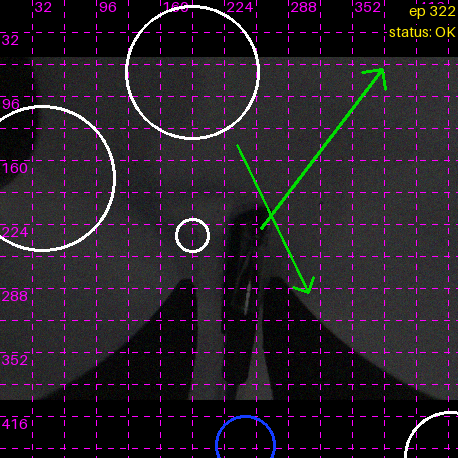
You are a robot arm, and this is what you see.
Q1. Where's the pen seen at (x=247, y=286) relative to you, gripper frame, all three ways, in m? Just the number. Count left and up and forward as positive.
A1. -0.007, +0.002, -0.002

